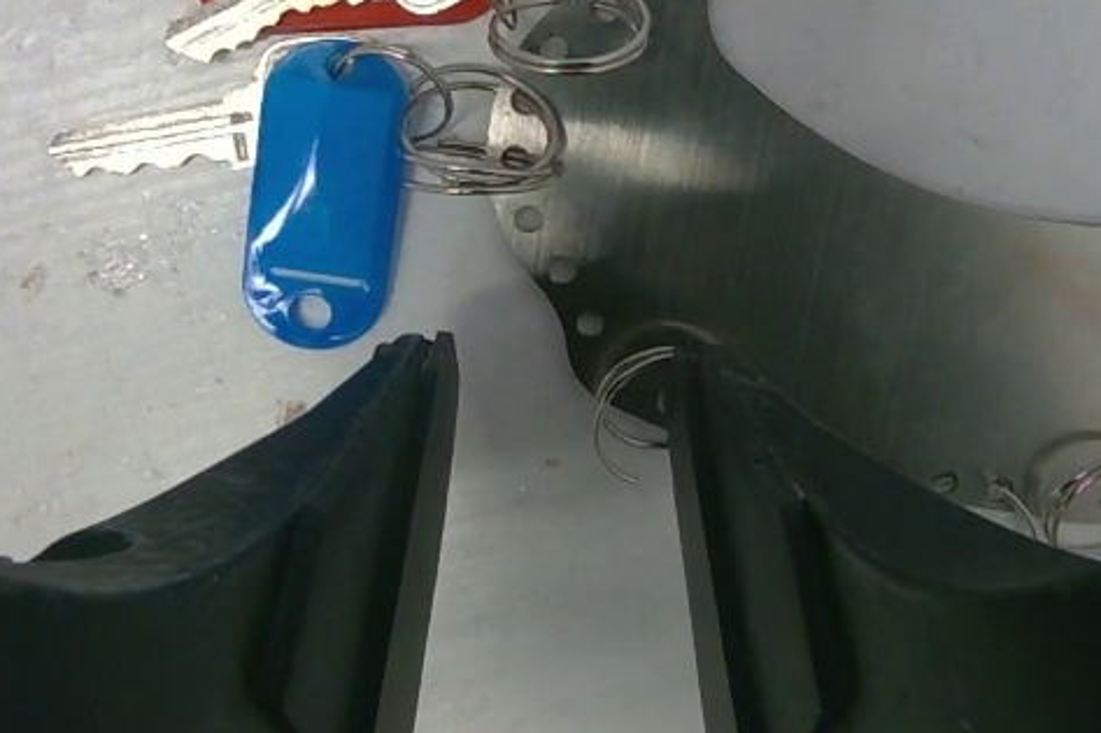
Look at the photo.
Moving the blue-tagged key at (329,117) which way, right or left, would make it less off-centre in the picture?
right
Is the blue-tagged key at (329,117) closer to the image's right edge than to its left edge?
no
